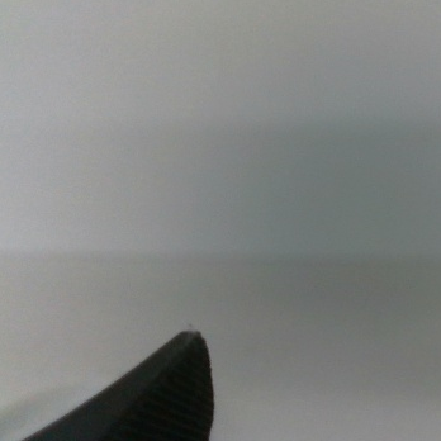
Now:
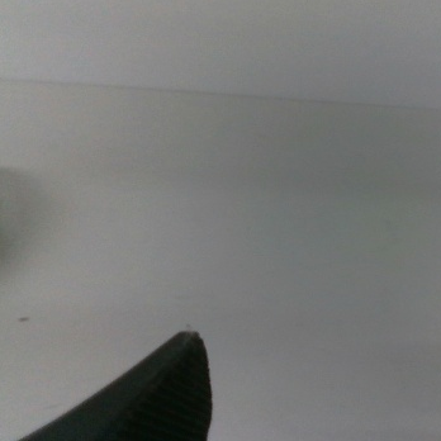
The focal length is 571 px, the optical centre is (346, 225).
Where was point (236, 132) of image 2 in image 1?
[358, 306]
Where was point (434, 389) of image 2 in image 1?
out of view
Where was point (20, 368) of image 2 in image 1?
out of view
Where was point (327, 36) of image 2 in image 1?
[435, 204]
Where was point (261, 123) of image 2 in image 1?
[380, 291]
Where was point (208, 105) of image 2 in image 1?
[331, 270]
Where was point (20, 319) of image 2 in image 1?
out of view
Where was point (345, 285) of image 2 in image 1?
out of view
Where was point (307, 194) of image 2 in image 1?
[427, 392]
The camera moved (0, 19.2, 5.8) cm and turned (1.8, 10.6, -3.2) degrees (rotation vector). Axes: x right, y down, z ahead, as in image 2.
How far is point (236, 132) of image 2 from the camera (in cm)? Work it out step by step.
Same point in image 1: (358, 306)
Lens distortion: small
With the camera's turn undone = (358, 306) rotated by (-1.8, -10.6, 3.2) degrees = (246, 323)
Disparity in y = 323 - 132 = 191 px
Pixels from centre = 323 - 225 = 98 px
Depth = (focal length · move down - pixels from centre · move ahead) / disparity = (571 · 19.2 - 98 · 5.8) / 191 = (10963.2 - 568.4) / 191 = 10394.8 / 191 = 54.4 cm
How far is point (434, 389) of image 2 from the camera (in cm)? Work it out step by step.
Same point in image 1: out of view, so can't triangulate
Depth ≈ 30.1 cm
